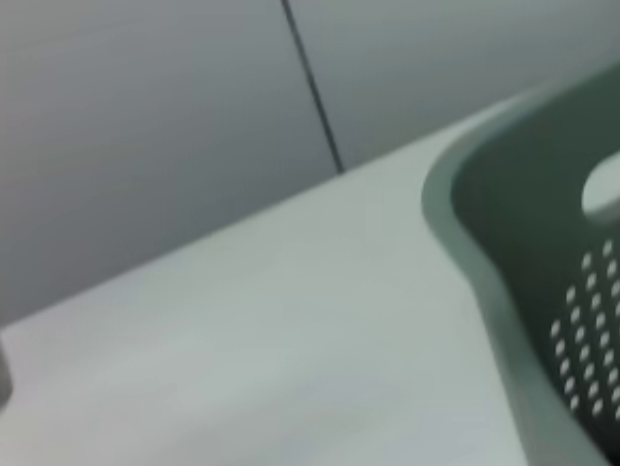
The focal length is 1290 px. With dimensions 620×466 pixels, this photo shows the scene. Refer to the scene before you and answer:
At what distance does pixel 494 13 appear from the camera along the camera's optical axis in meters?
0.85

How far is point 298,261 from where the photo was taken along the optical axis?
2.337 ft

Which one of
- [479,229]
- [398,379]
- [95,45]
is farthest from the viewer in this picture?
[95,45]

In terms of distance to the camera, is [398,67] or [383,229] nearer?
[383,229]

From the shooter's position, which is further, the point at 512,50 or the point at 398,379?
the point at 512,50

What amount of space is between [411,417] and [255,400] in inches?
3.27

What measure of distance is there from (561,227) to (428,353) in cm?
17.6

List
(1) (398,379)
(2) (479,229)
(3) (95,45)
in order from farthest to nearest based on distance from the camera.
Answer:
(3) (95,45) → (1) (398,379) → (2) (479,229)

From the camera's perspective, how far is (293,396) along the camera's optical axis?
2.079 ft

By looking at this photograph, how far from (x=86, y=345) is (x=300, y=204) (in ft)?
0.47

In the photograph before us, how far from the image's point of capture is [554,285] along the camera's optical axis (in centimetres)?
47.9

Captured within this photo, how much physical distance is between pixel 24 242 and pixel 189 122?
0.14 meters

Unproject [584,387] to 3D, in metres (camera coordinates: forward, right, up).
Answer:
(0.512, 0.110, -0.062)

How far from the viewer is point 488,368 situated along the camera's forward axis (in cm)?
60.9

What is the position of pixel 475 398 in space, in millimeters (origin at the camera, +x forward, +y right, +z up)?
(597, 77, -77)

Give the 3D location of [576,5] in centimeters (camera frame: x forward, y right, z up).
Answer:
(85.6, 17.8, 15.3)

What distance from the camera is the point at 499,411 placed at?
1.927 feet

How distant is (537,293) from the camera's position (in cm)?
47.7

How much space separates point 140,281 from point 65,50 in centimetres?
15.9

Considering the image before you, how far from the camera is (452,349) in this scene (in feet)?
2.05

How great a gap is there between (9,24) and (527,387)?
1.650ft

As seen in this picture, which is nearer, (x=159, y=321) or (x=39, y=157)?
(x=159, y=321)

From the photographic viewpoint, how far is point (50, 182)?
85.2 centimetres
